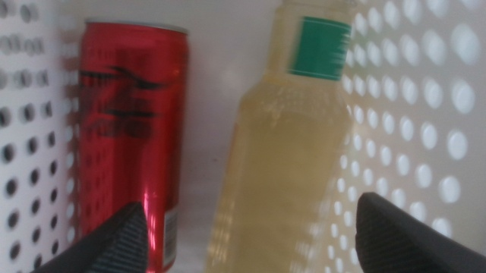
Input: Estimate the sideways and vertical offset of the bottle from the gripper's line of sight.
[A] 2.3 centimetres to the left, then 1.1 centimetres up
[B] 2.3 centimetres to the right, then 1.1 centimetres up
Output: [B]
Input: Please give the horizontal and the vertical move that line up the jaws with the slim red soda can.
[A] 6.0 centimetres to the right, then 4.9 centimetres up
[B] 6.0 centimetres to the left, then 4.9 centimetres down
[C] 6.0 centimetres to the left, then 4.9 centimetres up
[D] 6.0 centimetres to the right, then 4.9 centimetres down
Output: [C]
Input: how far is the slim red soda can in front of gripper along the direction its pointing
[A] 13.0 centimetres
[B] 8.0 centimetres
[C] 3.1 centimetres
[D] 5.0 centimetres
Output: [B]
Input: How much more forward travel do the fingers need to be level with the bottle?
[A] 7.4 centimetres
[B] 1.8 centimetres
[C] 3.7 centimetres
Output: [A]
